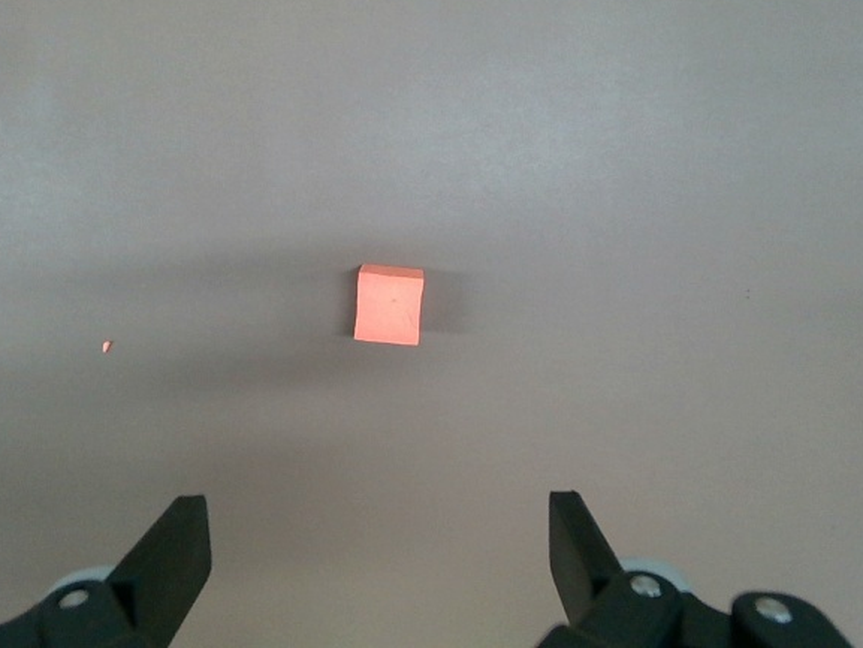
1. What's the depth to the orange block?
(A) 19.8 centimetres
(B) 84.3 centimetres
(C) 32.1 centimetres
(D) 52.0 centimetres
(D)
